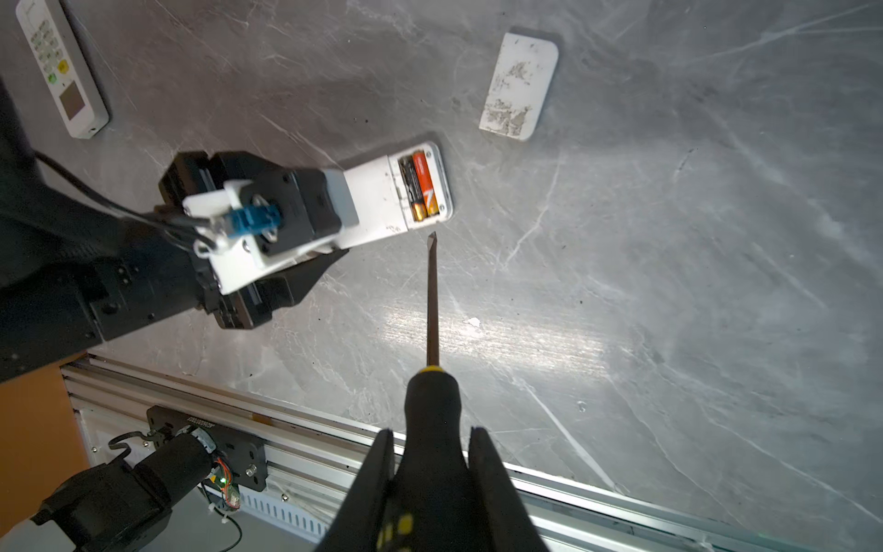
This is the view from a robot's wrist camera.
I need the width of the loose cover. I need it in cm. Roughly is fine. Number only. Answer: 4
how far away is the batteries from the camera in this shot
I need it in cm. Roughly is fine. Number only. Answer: 23
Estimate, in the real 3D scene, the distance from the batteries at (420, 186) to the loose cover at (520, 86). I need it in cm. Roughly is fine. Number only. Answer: 9
